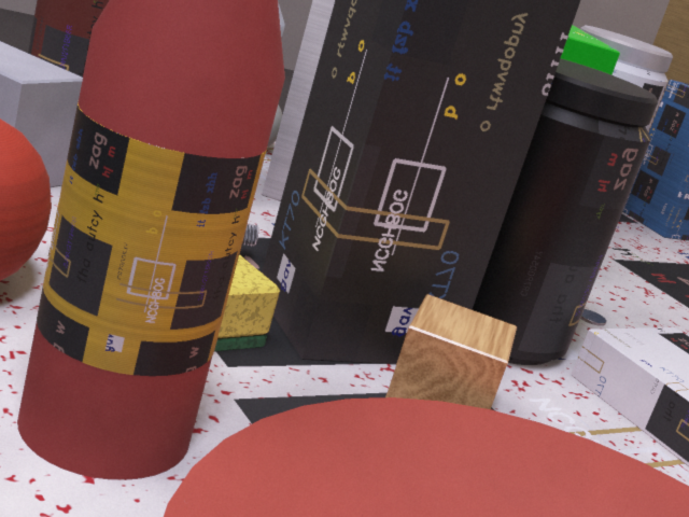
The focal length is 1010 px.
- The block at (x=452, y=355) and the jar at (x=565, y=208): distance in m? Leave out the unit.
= 0.111
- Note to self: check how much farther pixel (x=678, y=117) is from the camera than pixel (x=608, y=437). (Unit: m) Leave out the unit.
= 0.379
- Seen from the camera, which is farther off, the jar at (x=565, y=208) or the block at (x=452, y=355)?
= jar
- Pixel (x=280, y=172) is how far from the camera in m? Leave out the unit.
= 0.645
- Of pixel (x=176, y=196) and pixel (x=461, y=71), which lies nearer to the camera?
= pixel (x=176, y=196)
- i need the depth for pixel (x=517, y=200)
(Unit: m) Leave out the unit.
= 0.481
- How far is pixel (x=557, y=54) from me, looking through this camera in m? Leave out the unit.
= 0.433
